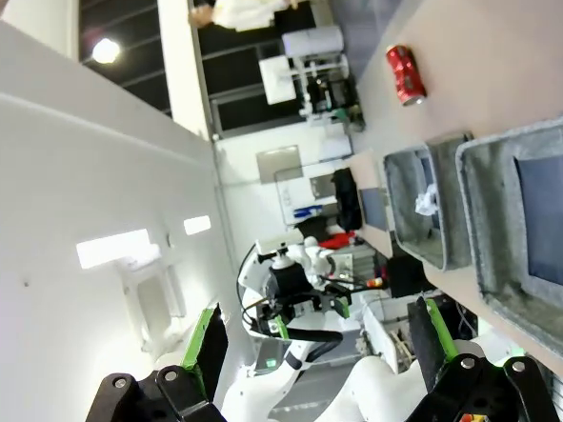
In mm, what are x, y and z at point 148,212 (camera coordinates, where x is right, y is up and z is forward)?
(-1265, -14, 3166)

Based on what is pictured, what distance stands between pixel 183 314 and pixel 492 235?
3.263 meters

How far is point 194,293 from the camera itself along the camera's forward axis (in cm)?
372.4

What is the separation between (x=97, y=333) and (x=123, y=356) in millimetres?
292

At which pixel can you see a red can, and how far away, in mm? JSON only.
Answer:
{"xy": [405, 74], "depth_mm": 643}

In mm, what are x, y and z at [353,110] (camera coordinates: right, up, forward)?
(951, 1337, 4440)

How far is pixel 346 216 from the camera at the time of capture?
2328 millimetres

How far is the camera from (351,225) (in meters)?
2.321

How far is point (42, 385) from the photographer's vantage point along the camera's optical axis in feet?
4.337

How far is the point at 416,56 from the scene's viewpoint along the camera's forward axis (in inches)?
24.74

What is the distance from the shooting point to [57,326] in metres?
1.606

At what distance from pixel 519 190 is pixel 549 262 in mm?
103

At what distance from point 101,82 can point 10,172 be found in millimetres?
1497

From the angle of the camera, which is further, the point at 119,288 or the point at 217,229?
the point at 217,229

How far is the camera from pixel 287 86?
4.912 metres

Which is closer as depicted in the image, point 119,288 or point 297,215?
point 119,288

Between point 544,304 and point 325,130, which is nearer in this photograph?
point 544,304

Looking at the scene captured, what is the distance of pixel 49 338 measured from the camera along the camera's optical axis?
4.941ft
